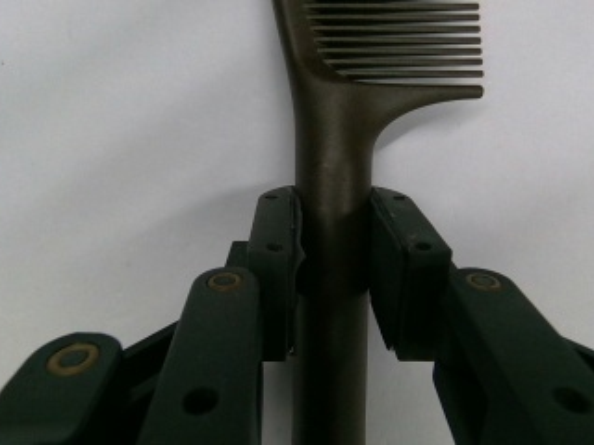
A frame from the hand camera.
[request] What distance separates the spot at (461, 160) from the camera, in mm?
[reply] 107 millimeters.
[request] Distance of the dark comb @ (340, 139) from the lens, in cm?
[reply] 8.5 centimeters.
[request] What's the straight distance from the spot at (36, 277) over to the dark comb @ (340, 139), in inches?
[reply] 3.6 inches.
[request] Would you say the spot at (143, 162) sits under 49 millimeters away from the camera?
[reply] No.
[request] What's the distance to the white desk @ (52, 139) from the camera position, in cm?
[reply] 10.7 centimeters.
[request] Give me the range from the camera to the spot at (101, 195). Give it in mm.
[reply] 109 millimeters.
